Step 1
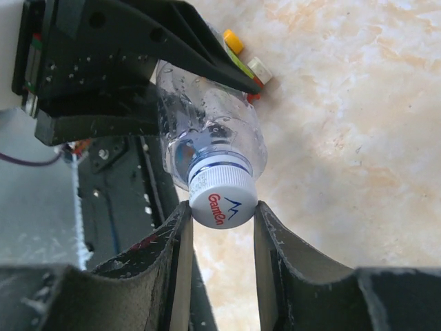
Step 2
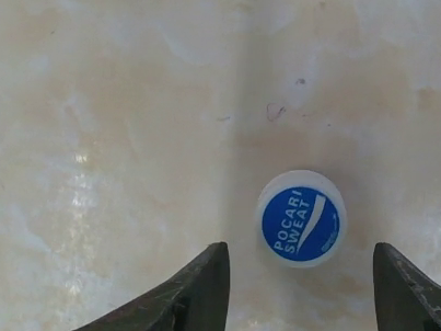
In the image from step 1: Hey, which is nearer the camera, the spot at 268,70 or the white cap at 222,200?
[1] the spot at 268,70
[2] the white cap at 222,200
2
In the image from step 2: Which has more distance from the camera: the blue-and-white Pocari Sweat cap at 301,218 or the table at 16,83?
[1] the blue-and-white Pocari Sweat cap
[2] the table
2
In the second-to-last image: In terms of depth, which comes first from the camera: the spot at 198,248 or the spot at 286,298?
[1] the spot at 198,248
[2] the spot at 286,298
2
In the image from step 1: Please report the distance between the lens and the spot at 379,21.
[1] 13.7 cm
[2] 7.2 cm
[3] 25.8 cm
3
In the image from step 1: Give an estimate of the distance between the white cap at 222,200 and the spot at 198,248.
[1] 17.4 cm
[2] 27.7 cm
1
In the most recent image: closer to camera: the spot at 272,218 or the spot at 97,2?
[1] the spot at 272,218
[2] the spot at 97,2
1
